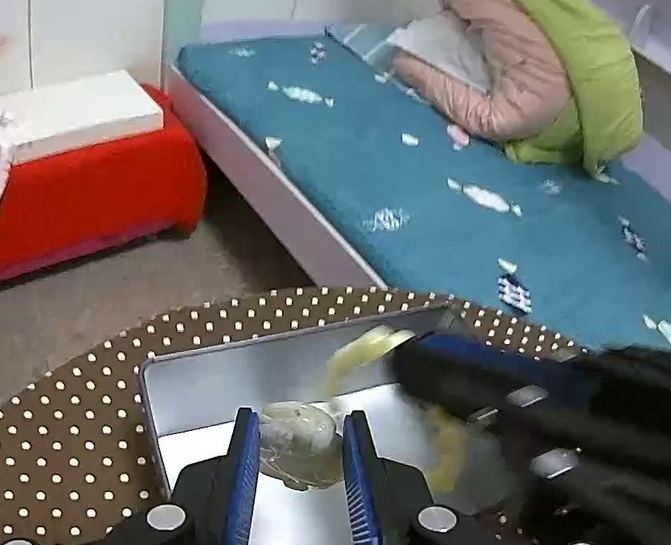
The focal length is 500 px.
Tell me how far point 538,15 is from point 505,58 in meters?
0.151

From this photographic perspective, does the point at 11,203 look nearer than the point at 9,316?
Yes

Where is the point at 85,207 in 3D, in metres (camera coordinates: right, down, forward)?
(-0.574, -0.157, 1.033)

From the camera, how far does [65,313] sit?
1057 mm

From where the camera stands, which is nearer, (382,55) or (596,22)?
(596,22)

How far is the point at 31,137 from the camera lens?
0.893m

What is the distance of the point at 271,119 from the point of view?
40.98 inches

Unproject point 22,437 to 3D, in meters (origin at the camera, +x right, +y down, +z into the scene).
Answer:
(-0.149, 0.078, 0.192)

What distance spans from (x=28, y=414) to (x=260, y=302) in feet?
0.485

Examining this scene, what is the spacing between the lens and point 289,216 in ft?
3.125

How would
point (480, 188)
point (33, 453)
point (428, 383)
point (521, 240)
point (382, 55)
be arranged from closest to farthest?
1. point (428, 383)
2. point (33, 453)
3. point (521, 240)
4. point (480, 188)
5. point (382, 55)

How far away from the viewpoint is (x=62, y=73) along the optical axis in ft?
3.583

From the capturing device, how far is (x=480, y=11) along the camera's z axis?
1.147 metres

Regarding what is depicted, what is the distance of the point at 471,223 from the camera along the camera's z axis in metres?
0.927

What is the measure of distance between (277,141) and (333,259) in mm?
291

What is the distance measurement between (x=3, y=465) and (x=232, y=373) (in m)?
0.123

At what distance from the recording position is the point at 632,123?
44.60 inches

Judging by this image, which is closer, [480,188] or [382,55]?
[480,188]

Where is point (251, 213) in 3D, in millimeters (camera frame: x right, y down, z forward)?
(-250, -179, 1468)

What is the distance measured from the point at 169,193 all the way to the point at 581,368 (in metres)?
1.171

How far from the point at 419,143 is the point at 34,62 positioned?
99.5 cm

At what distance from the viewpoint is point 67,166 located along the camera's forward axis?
93.7 cm

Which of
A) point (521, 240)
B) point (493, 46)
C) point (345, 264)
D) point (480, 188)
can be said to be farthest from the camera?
point (493, 46)
